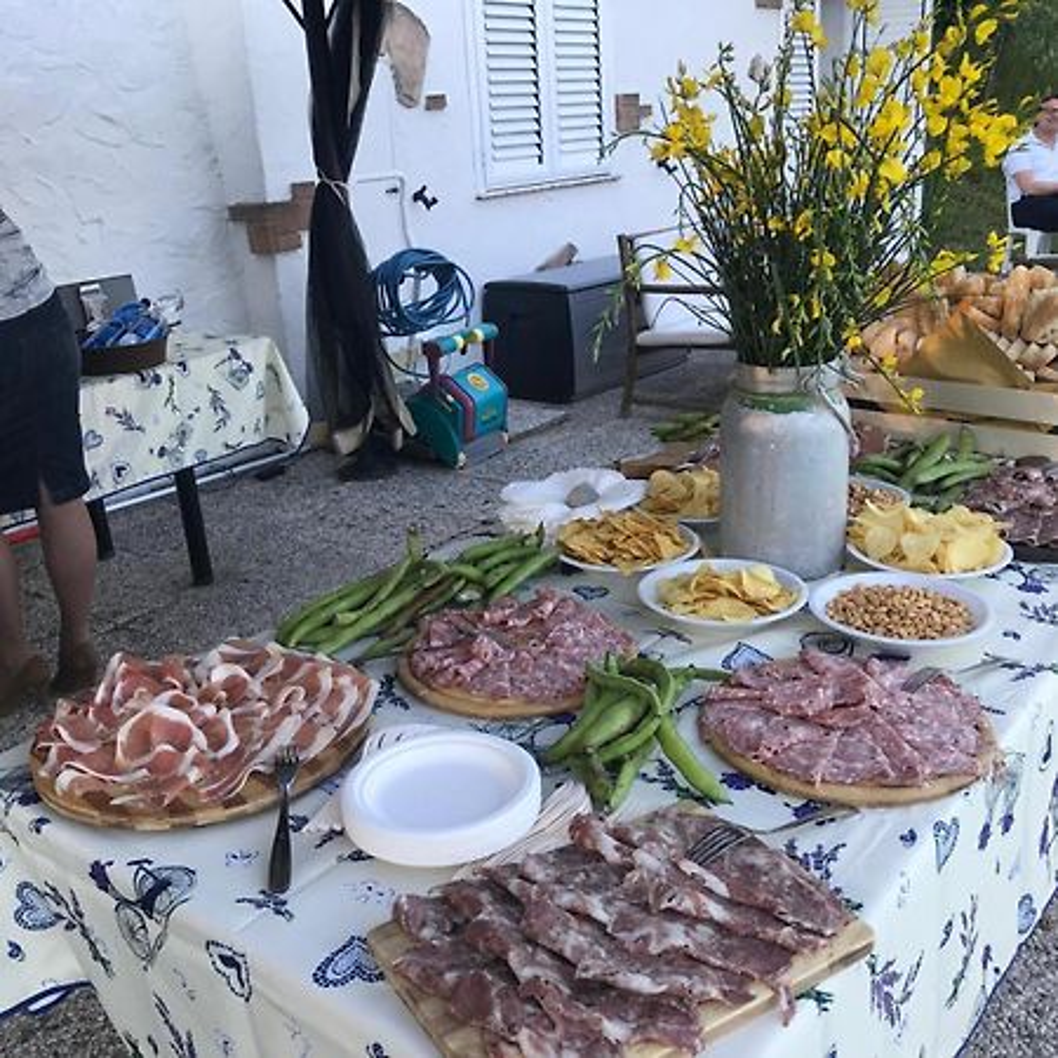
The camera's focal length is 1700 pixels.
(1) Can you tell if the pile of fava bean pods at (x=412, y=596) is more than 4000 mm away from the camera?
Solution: No
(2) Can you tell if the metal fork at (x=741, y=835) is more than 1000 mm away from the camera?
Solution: Yes
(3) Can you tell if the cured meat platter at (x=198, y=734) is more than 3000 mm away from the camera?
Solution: No
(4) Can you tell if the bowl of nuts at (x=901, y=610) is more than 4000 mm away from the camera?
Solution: No
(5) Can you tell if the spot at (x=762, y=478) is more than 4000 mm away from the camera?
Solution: No
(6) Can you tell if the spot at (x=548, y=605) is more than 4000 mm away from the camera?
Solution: No
